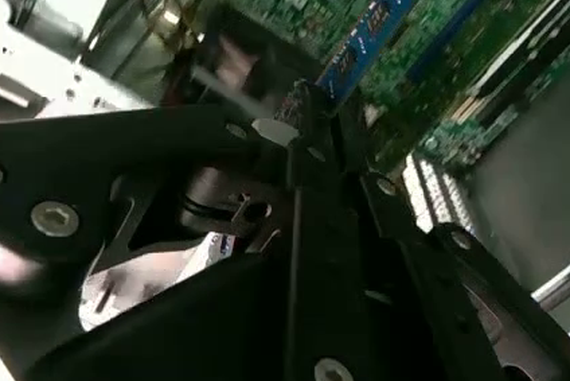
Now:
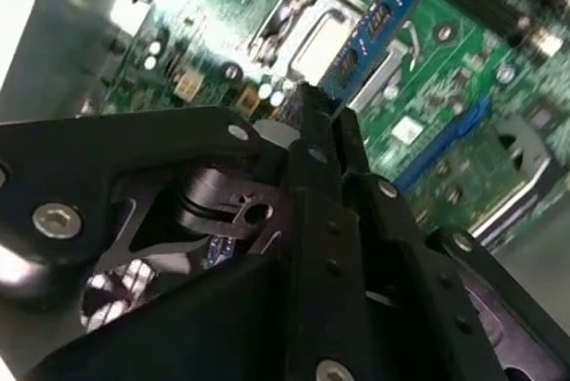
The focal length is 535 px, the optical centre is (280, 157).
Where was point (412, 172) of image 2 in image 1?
[465, 10]
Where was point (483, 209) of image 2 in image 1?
[539, 1]
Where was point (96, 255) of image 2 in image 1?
on the gripper
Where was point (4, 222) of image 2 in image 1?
on the gripper
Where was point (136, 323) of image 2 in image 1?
on the gripper
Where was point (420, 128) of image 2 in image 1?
out of view
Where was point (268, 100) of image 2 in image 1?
out of view
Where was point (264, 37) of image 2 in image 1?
out of view
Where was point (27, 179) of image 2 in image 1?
on the gripper
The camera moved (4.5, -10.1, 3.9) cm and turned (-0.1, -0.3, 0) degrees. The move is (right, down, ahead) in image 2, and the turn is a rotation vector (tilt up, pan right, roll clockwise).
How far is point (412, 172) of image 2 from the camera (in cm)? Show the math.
Match in image 1: (465, 10)
Lens distortion: small
Corrected for the turn = (465, 10) rotated by (0.1, 0.3, 0) degrees = (468, 9)
Parallax in y = 9 − 172 = -163 px
Pixels from centre = 9 − 157 = -148 px
Depth = (focal length × move down − pixels from centre × move ahead) ÷ parallax = (535 × (-10.1) − (-148) × 3.9) ÷ (-163) = (-5403.5 − (-577.2)) ÷ (-163) = -4826.3 ÷ (-163) = 29.6 cm
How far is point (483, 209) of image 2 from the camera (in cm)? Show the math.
Match in image 1: (539, 1)
Lens distortion: small
Corrected for the turn = (539, 1) rotated by (0.1, 0.3, 0) degrees = (543, 0)
Parallax in y = 0 − 209 = -209 px
Pixels from centre = 0 − 157 = -157 px
Depth = (focal length × move down − pixels from centre × move ahead) ÷ parallax = (535 × (-10.1) − (-157) × 3.9) ÷ (-209) = (-5403.5 − (-612.3)) ÷ (-209) = -4791.2 ÷ (-209) = 22.9 cm
